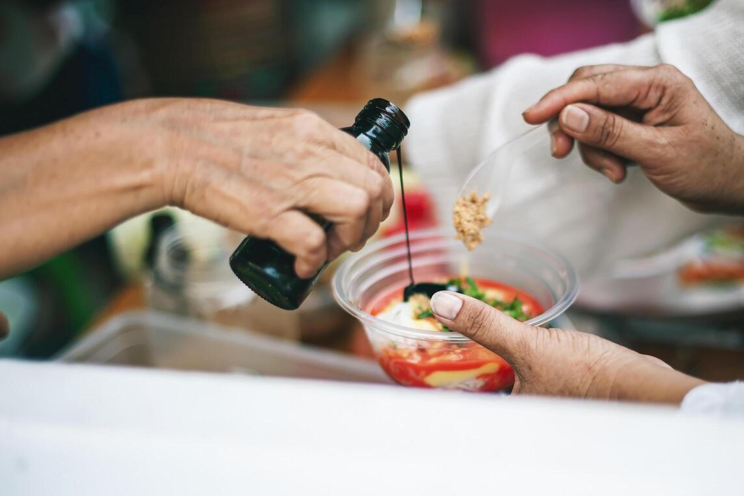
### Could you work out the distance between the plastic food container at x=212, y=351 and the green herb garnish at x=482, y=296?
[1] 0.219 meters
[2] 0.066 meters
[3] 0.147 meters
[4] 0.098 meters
1

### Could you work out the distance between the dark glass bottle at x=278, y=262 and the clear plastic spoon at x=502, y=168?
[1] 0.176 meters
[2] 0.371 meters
1

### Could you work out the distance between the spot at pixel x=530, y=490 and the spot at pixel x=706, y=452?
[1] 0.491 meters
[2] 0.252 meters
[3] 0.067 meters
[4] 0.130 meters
3

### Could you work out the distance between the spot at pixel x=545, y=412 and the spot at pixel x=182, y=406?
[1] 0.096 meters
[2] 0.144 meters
2

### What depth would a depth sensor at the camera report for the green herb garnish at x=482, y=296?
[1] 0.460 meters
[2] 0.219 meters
1

